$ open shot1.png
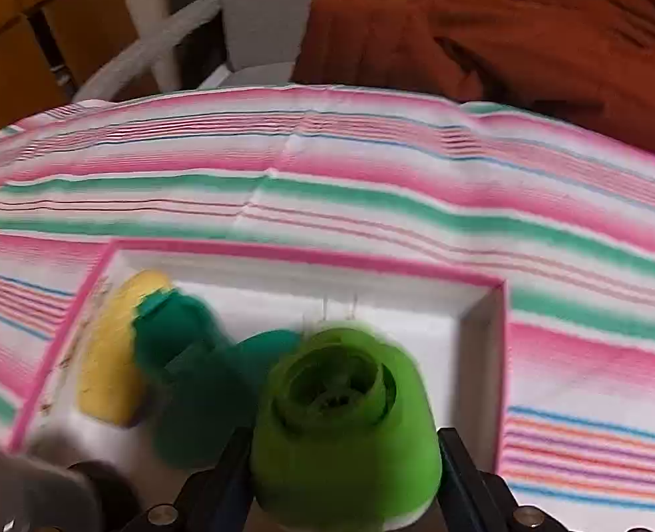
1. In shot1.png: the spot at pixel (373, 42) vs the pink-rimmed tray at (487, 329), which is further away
The spot at pixel (373, 42)
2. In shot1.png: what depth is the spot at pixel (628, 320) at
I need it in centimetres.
Approximately 15.2 cm
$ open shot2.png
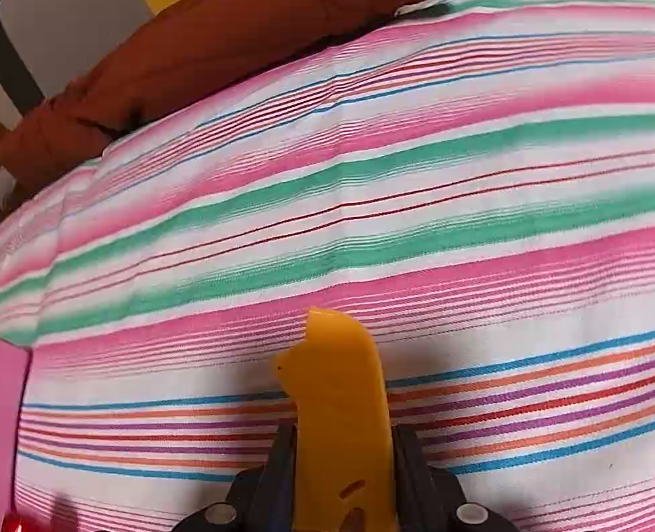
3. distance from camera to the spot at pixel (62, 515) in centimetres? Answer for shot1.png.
Approximately 9.3 cm
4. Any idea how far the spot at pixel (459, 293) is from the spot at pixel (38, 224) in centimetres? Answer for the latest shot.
Approximately 36.5 cm
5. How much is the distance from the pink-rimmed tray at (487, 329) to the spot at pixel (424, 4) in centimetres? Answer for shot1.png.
Approximately 28.6 cm
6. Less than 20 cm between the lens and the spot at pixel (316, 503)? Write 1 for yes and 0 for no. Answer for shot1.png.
1
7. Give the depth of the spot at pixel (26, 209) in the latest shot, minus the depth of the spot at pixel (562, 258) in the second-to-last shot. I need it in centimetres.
17.6 cm
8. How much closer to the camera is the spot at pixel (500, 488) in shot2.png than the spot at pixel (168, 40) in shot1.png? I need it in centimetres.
51.7 cm
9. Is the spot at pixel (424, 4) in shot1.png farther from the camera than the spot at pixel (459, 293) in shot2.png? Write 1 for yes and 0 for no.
1
